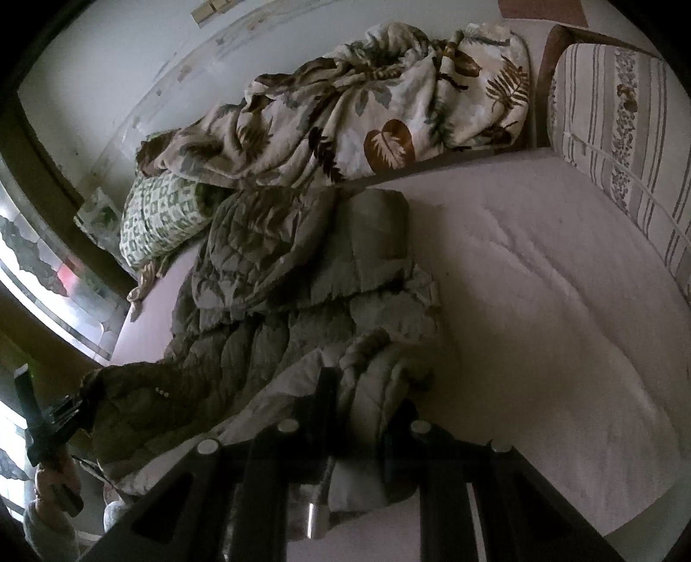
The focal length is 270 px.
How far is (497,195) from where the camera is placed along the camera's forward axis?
0.39m

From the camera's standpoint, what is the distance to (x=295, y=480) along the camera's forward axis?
2.59 inches

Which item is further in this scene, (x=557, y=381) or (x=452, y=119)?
(x=452, y=119)

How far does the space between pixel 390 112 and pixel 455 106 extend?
0.14 meters

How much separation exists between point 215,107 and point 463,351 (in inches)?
35.55

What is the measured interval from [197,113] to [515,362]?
41.06 inches

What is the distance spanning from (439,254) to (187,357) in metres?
0.45

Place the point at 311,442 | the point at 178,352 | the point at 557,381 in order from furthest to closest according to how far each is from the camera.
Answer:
the point at 178,352
the point at 557,381
the point at 311,442

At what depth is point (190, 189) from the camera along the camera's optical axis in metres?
0.54

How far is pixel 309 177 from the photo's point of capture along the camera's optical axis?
54.8 centimetres

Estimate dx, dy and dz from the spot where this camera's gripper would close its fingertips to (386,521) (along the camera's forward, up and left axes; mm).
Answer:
(49, -161, -32)

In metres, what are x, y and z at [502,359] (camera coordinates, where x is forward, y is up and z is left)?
(0.253, -0.063, -0.168)

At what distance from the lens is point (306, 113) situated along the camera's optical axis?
18.44 inches

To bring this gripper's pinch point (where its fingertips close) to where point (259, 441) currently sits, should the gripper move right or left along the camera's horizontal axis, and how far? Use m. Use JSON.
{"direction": "left", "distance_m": 0.029}

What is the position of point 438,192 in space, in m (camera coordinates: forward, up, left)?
(0.445, 0.206, -0.167)

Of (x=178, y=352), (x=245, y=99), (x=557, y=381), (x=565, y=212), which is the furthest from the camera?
(x=245, y=99)

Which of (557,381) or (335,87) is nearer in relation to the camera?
(557,381)

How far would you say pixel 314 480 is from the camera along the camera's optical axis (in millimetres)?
68

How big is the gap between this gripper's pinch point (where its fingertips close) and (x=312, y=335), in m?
0.21

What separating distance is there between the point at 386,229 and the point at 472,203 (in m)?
0.18

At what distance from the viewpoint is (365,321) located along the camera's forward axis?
0.32 m

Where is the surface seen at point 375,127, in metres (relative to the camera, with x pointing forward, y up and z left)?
(0.462, 0.363, -0.053)

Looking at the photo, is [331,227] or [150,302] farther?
[150,302]

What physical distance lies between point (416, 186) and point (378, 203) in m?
0.17

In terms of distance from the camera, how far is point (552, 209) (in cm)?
32.6

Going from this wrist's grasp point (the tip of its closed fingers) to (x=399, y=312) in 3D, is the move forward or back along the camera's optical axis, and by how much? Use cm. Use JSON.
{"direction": "forward", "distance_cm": 17.3}

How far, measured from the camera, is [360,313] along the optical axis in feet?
1.07
